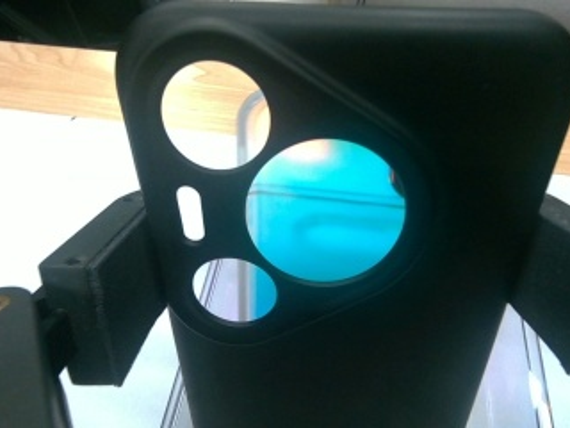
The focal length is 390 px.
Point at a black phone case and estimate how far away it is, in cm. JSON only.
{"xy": [440, 84], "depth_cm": 6.5}
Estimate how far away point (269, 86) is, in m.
0.066
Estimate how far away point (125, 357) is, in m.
0.075
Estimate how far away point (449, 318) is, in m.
0.087
